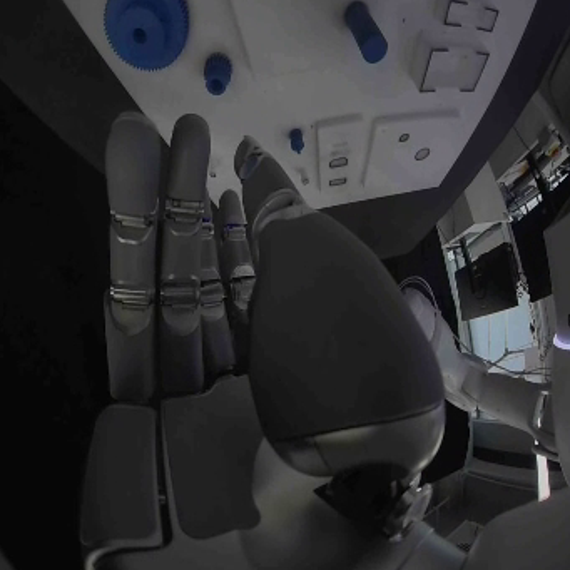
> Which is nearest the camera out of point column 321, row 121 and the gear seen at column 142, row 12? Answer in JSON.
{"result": "gear seen at column 142, row 12"}
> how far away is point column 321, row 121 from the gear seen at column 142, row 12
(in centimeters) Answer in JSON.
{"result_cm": 17.9}
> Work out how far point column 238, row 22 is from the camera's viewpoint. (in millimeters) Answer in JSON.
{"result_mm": 100}
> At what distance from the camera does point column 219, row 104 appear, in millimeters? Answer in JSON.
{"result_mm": 169}
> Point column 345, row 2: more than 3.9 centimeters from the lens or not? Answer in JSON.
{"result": true}
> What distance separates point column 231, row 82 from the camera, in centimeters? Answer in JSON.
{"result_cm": 15.2}
